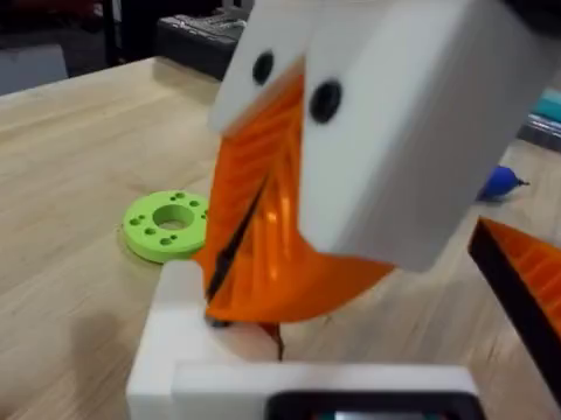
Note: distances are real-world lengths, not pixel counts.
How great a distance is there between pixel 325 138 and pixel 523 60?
4.9 cm

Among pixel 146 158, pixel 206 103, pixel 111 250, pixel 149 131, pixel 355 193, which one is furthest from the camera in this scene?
pixel 206 103

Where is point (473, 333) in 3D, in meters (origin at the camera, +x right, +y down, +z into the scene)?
(0.168, 0.107, 0.370)

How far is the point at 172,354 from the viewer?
0.11 m

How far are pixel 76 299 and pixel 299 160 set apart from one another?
278 mm

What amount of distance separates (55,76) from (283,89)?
64.19 inches

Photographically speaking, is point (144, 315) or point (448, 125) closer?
point (448, 125)

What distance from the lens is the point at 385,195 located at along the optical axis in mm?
98

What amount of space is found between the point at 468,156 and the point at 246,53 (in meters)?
0.09

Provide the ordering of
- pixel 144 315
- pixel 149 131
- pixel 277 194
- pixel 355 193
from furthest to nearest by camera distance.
1. pixel 149 131
2. pixel 144 315
3. pixel 277 194
4. pixel 355 193

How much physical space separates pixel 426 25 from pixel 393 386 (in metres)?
0.08

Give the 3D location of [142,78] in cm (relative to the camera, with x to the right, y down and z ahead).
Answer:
(-22.2, -21.1, 68.4)

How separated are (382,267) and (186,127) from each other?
0.51 metres

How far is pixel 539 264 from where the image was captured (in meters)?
0.11

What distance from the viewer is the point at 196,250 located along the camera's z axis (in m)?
0.38

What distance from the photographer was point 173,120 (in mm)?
591

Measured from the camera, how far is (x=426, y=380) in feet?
0.30

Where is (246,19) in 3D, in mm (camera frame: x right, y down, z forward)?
(-67, -370, 828)

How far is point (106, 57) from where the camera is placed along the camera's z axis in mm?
2847

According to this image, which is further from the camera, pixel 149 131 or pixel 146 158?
pixel 149 131

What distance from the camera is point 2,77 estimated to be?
137.6 centimetres

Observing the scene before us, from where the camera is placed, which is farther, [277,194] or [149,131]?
[149,131]

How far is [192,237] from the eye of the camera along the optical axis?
1.247 feet
